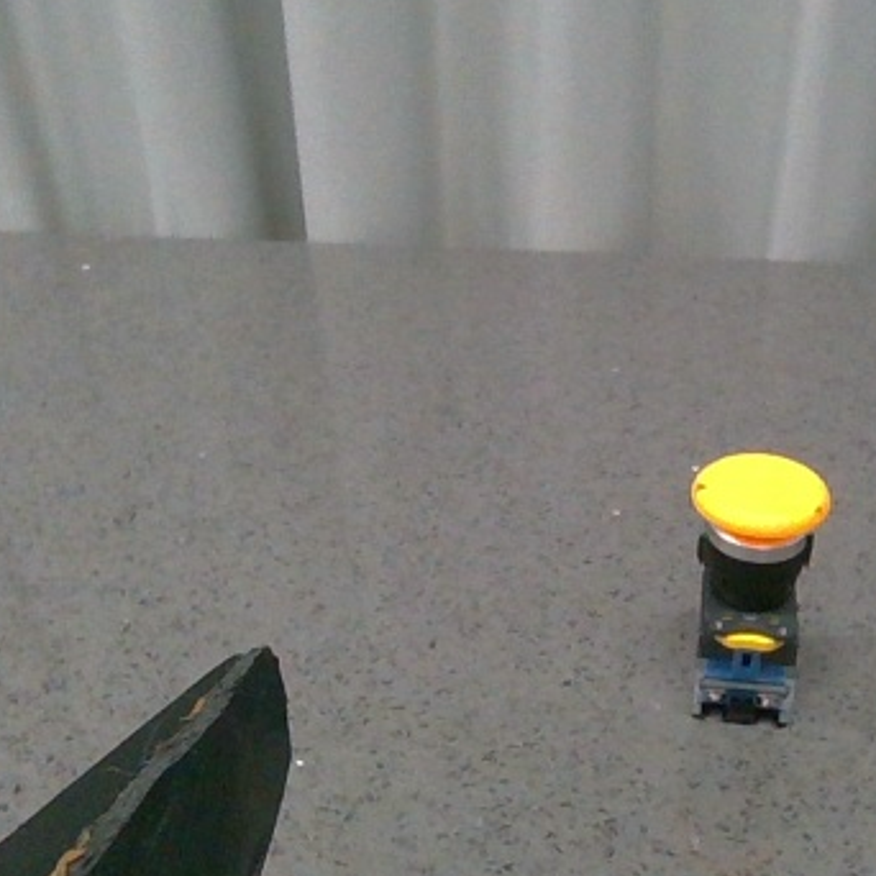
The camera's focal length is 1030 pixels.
[INFO] the yellow button near column 754, row 495 lateral offset from the fingertips: Right 4.0 cm.
[INFO] forward distance from the gripper tips along the tool axis to the yellow button near column 754, row 495: 16.4 cm.
